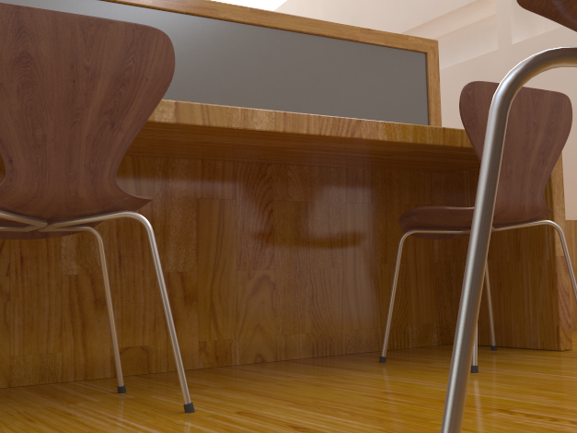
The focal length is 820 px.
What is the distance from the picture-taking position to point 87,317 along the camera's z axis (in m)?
2.05

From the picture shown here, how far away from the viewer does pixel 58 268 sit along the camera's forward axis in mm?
2027

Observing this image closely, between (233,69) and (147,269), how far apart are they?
24.9 inches

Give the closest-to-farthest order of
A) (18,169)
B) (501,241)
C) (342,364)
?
(18,169)
(342,364)
(501,241)

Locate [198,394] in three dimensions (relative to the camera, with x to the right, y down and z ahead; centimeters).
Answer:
(-18, 36, 168)

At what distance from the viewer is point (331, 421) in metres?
1.29

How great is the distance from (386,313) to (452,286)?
0.93 feet

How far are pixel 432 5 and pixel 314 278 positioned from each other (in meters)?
2.06

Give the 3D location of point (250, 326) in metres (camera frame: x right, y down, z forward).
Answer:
(-0.10, 0.30, 2.27)

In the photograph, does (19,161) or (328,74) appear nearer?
(19,161)

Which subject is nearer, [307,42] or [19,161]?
[19,161]

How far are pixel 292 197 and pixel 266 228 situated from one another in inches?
5.0

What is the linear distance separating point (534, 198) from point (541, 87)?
143cm

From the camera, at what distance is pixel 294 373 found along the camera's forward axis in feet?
6.51

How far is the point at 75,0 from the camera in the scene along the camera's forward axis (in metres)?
2.15

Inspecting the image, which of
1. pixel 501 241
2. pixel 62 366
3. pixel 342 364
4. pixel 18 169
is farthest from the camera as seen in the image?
pixel 501 241

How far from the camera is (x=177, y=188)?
2.20m

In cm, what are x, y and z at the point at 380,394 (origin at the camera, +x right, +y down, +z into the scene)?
(18, 34, 156)

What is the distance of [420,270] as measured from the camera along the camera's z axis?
2.58 metres

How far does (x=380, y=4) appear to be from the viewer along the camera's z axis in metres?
4.31

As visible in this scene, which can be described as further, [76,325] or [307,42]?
[307,42]

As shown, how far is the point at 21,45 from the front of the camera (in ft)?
4.48

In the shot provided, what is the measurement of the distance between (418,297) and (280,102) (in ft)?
2.45
